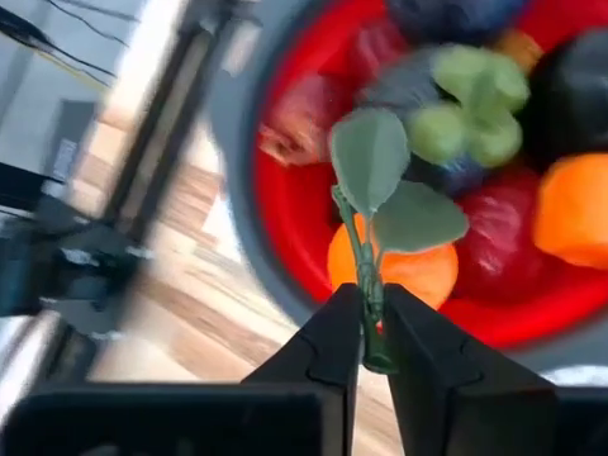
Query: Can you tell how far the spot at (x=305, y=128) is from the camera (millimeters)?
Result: It's roughly 191mm from the lens.
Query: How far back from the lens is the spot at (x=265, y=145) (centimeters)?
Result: Looks like 20.8cm.
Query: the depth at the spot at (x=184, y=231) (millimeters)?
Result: Looks like 499mm.
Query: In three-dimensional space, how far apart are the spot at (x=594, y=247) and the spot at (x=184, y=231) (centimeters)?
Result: Somewhere around 44.4cm.
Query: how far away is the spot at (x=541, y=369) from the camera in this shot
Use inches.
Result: Roughly 5.1in.
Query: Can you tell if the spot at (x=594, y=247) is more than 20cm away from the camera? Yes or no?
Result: No.
